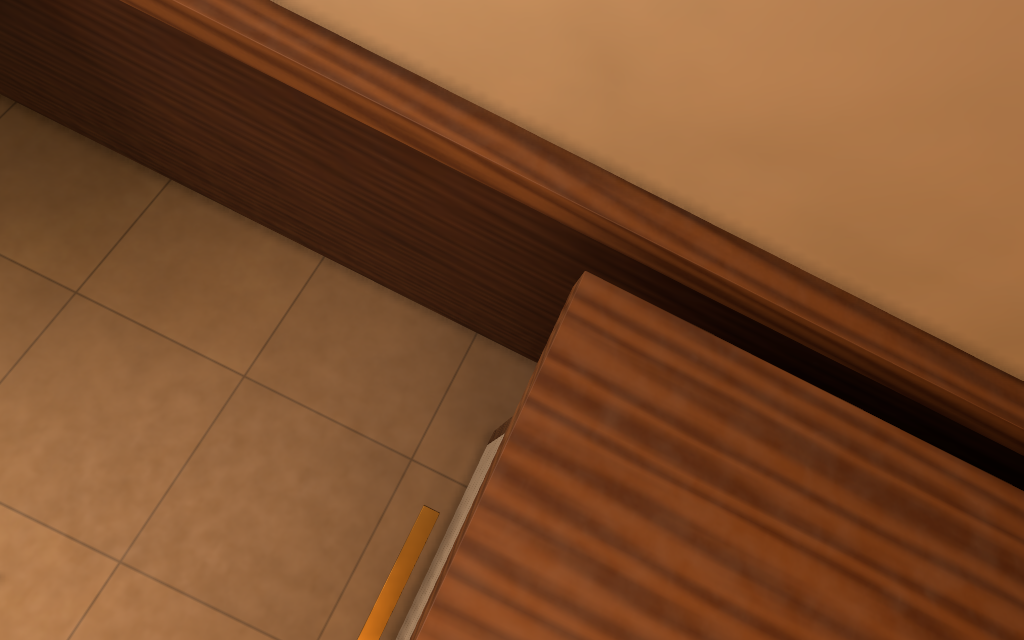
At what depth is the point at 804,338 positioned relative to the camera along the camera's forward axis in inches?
38.89

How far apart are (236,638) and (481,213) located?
54.36 inches

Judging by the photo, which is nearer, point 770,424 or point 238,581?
point 770,424

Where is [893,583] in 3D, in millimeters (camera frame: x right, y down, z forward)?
(508, 351, 716)

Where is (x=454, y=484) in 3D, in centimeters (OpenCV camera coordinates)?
(-18.5, 53.0, 173.1)

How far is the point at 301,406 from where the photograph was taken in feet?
5.67

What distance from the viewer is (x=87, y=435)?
5.268 feet

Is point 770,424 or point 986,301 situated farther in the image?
point 986,301

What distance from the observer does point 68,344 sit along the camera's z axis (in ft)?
5.49

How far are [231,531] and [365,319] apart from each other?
75.2 cm

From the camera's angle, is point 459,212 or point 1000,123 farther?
point 459,212

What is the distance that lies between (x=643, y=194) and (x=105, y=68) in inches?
53.07

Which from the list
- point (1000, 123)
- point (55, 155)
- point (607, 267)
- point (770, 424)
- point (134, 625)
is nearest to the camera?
point (1000, 123)

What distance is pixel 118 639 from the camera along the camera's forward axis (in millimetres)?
1471

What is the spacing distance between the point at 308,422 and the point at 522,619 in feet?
4.17

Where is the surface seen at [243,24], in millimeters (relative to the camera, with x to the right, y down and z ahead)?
(-464, -511, 930)

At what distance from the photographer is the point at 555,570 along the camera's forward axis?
0.65 m

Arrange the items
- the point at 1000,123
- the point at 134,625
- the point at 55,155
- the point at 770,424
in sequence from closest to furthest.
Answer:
the point at 1000,123
the point at 770,424
the point at 134,625
the point at 55,155

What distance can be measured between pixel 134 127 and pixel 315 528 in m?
1.31

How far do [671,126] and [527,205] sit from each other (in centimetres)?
29.6

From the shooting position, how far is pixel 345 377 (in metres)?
1.78

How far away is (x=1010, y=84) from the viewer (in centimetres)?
56.6

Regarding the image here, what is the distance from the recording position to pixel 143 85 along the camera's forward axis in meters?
1.31
